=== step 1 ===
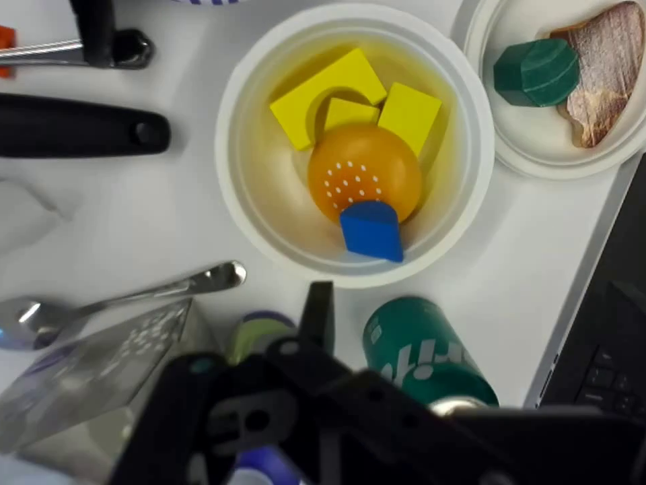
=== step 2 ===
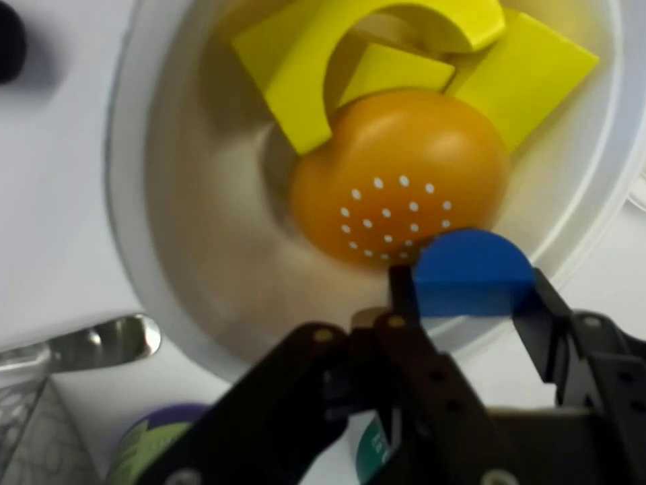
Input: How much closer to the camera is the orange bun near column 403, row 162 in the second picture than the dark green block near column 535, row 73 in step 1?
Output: 15.0 cm
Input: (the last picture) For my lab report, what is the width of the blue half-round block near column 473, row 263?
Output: Approx. 3.7 cm
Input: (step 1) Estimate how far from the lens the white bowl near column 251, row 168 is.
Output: Approx. 27.6 cm
